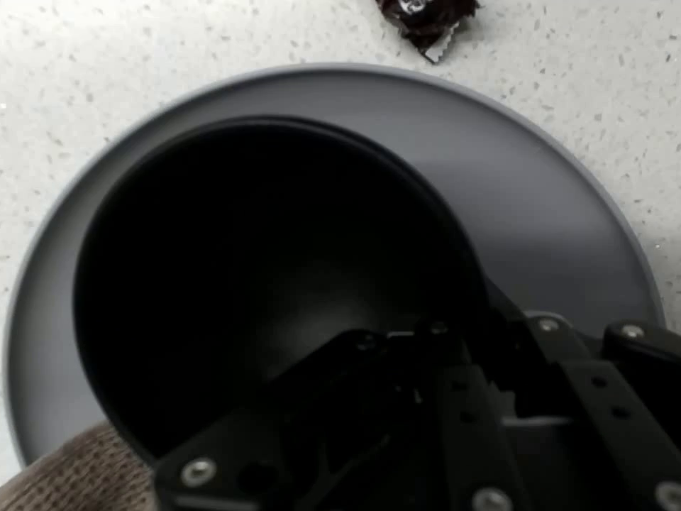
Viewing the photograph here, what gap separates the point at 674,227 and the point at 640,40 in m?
0.075

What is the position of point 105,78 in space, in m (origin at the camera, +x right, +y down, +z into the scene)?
(-0.089, -0.067, 0.201)

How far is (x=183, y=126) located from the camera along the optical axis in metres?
0.192

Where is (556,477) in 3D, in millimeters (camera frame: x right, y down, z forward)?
(34, 35, 81)

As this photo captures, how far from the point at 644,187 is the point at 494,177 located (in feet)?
0.205

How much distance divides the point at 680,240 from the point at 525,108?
0.280 ft

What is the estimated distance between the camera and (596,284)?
203mm

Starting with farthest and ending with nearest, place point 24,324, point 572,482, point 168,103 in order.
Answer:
1. point 24,324
2. point 168,103
3. point 572,482

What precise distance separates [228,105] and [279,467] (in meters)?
0.141

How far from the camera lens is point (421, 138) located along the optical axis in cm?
19.5

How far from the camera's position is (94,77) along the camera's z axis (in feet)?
0.659

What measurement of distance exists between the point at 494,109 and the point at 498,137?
0.038 ft

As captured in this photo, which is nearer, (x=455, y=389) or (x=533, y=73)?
(x=455, y=389)

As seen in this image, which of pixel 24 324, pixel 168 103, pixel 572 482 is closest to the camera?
pixel 572 482

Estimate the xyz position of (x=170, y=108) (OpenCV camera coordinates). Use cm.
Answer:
(-6.0, -5.2, 18.5)

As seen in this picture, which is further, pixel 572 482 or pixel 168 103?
pixel 168 103

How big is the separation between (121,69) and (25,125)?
1.75 inches

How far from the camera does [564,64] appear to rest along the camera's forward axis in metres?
0.193

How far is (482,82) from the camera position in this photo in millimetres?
196

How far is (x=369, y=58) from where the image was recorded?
19.6cm

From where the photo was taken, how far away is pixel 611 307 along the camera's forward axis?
0.669 ft

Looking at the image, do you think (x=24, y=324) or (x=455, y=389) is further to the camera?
(x=24, y=324)

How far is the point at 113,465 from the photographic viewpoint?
0.206 metres
